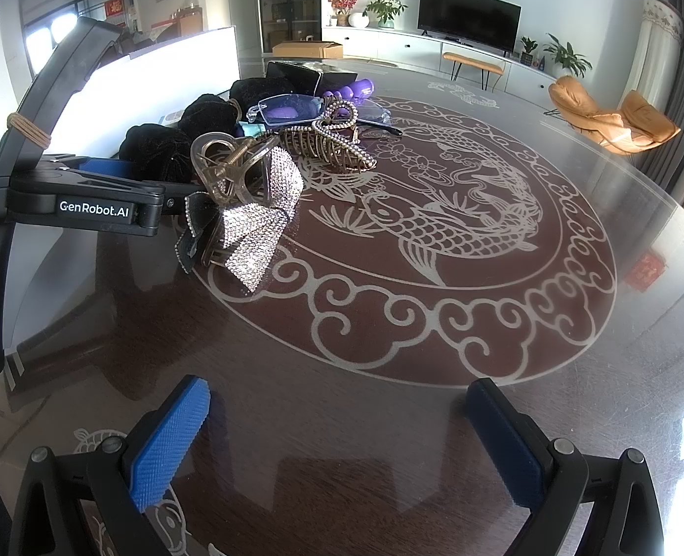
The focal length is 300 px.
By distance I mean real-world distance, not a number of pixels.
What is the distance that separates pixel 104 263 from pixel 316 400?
0.162m

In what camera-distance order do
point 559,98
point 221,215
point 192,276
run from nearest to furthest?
1. point 221,215
2. point 192,276
3. point 559,98

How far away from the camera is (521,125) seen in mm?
317

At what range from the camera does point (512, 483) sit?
61 millimetres

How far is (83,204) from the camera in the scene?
0.315 feet

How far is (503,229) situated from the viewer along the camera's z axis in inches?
6.89

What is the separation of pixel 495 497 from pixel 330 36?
356.6cm

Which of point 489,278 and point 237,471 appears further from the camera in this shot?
point 489,278

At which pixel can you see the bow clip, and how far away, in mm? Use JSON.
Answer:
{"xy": [252, 225], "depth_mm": 136}

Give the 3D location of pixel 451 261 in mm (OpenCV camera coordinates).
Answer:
(59, -9, 156)

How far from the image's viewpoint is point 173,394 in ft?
0.283

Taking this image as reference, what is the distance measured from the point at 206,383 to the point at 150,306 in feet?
0.206

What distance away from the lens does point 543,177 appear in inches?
8.95

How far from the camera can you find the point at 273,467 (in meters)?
0.092

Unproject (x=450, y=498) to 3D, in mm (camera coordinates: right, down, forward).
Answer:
(40, 80, 84)

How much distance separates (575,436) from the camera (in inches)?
3.68

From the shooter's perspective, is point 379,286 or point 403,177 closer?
point 379,286

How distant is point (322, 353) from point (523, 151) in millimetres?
293
